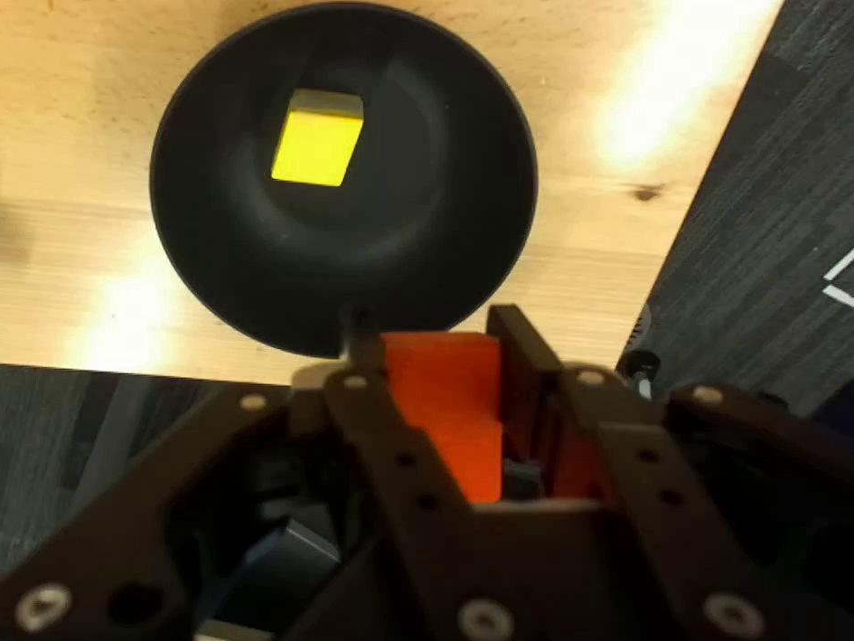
Prompt: the orange-red block at x=446, y=399 or the black bowl nearer to camera
Response: orange-red block

Prompt: For my lab report, what is the width of the yellow block at x=318, y=149 (millimetres)? No need to be exact. Digits only.
Response: 33

Prompt: need distance the black bowl at x=221, y=262 to the orange-red block at x=446, y=399
Measure in millimetres. No need to be exact. Digits only.
Response: 214

